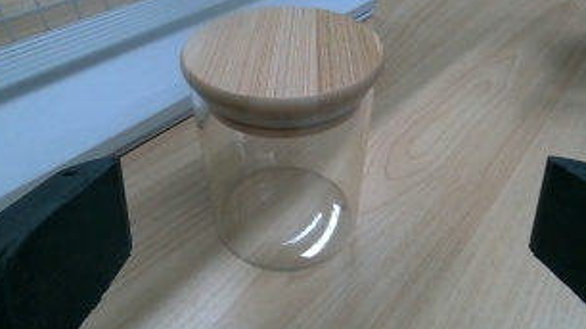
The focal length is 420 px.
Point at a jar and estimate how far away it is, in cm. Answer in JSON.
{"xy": [284, 171], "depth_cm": 13.5}
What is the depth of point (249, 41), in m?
0.14
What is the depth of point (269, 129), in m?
0.12
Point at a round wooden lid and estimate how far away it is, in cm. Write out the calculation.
Position in the image: (282, 54)
Edges: (182, 68), (380, 68)
Apparent span = 380 − 182 = 198 px
Physical span ≈ 6.0 cm
Distance from the camera = focal length × physical span / apparent span = 420 × 6.0 / 198 = 12.7 cm
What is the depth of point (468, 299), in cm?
16.1
